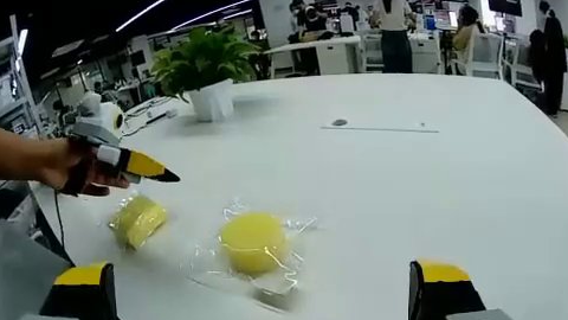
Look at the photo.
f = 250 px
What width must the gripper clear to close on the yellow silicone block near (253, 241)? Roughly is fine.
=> about 7cm
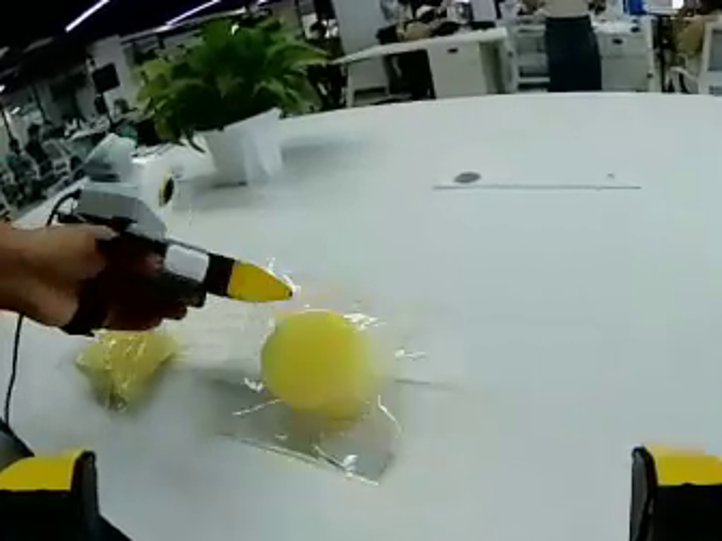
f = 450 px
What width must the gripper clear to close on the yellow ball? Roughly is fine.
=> about 8cm
